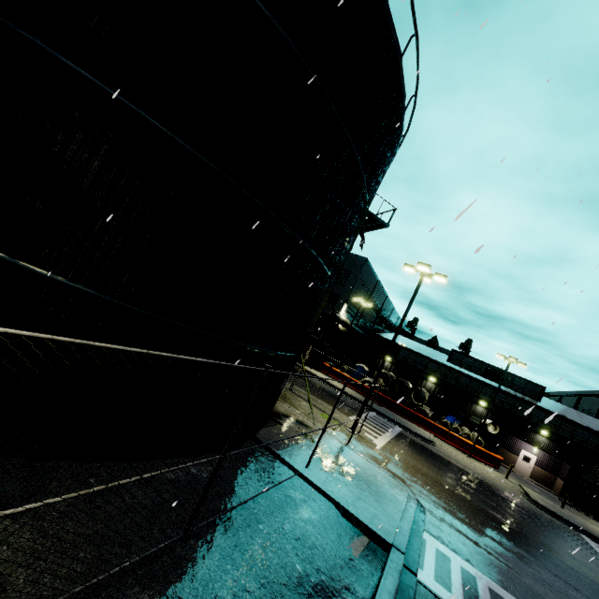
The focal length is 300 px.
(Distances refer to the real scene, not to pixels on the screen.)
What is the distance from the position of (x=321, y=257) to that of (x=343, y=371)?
35.4m

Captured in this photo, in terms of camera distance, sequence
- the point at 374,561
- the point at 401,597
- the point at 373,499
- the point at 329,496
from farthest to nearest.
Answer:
the point at 373,499, the point at 329,496, the point at 374,561, the point at 401,597

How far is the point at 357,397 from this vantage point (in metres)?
29.6

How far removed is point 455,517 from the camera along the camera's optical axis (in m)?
12.1

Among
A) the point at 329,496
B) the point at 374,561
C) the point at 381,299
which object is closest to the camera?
the point at 374,561

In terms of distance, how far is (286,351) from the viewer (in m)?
9.83

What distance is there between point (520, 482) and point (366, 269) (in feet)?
87.0

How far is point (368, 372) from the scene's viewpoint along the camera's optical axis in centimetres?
4256

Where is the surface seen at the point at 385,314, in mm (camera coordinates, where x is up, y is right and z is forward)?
(-2828, 15682, 54844)

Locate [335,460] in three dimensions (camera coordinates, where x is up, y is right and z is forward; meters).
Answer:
(-5.94, 1.33, 11.02)

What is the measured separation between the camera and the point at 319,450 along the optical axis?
36.9ft

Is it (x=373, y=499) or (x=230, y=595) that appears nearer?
(x=230, y=595)

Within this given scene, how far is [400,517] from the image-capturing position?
360 inches

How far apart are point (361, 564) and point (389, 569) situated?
2.58ft

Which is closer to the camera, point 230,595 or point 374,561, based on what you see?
point 230,595

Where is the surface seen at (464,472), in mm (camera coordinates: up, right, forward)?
(-12225, 11695, 21203)

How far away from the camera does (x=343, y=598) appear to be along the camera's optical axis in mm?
5785

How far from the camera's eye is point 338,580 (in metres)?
6.14

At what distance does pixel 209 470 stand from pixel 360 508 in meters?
4.52

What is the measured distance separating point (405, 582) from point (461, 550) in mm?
4386

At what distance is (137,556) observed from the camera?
4.33 meters

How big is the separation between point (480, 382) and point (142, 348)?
134 ft
